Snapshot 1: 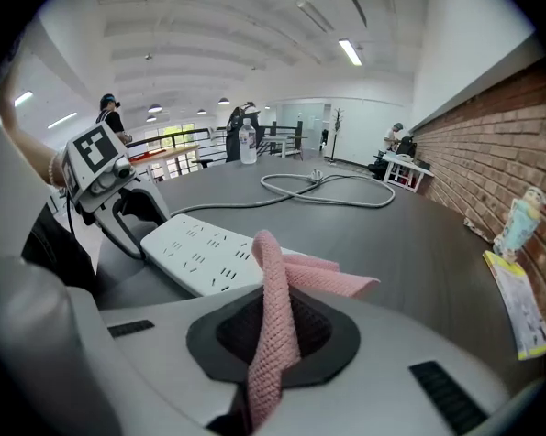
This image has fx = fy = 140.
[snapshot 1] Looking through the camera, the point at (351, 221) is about 25 cm away.
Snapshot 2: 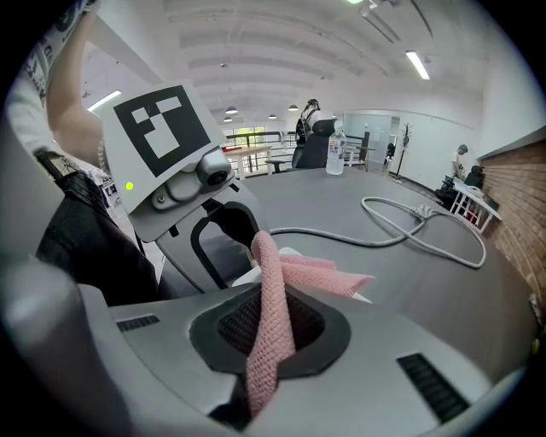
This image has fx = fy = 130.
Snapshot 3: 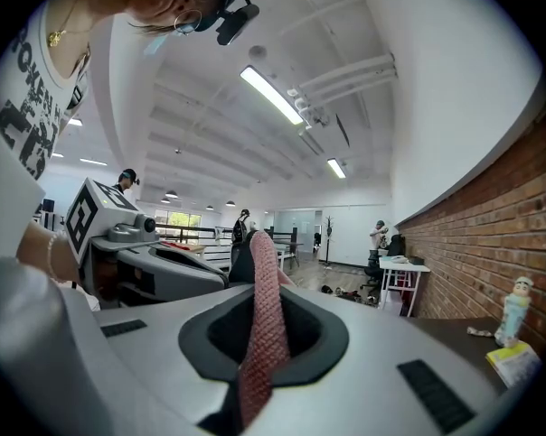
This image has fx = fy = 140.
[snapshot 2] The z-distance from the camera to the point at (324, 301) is 7 cm.
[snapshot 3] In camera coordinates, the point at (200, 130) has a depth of 292 cm.
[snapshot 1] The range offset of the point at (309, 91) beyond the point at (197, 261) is 376 cm.
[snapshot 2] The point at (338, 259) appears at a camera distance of 17 cm.
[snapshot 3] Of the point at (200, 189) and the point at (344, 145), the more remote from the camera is the point at (200, 189).
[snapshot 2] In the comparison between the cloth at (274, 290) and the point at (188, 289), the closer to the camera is the cloth at (274, 290).
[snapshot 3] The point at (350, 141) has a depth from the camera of 279 cm.
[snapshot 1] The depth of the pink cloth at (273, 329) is 6 cm.
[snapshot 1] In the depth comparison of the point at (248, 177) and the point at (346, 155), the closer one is the point at (248, 177).
